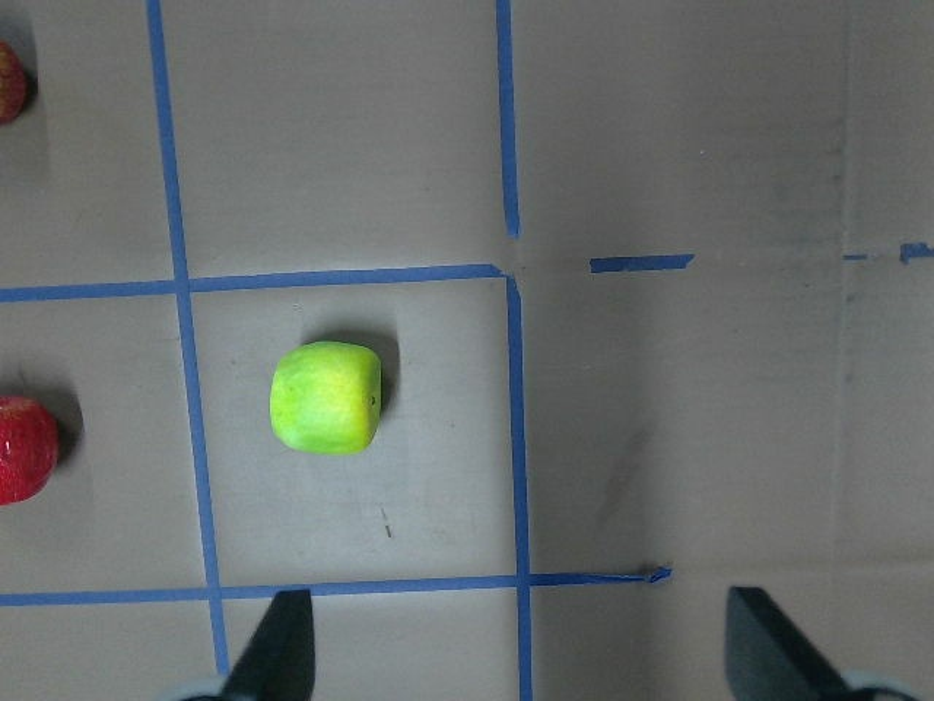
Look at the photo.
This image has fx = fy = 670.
> Would turning the camera left swing it toward or away from the wrinkled red apple at 22,450?
toward
> With zero at the image's left edge, would a horizontal ruler reading at the wrinkled red apple at 22,450 exceed one at the green apple at 327,397?
no
> If the camera were rotated 180 degrees about its viewing axis, would the green apple at 327,397 appear to the left of the gripper?
no
